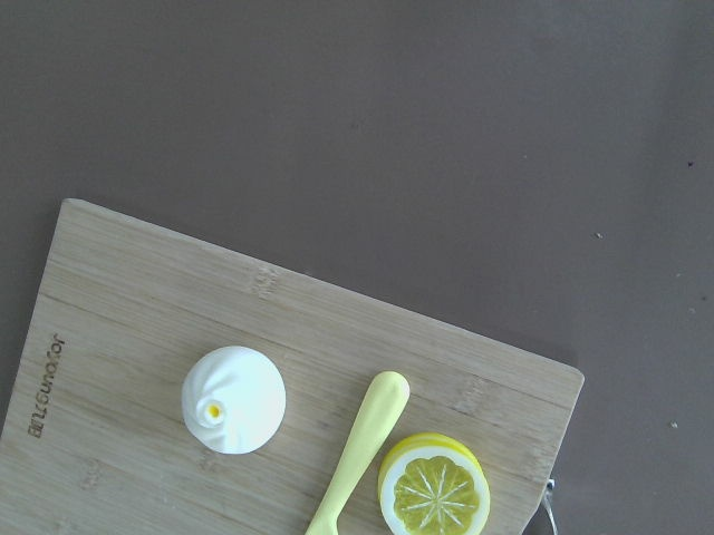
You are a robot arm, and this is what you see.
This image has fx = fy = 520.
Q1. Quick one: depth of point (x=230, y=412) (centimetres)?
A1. approximately 27 cm

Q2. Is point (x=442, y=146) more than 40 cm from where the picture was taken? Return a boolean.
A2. false

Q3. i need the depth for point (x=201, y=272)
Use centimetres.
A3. approximately 31 cm

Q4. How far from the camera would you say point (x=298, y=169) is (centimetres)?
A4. approximately 32 cm

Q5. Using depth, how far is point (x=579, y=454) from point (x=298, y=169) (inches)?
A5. approximately 9 in

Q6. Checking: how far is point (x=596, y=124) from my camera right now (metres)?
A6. approximately 0.29 m

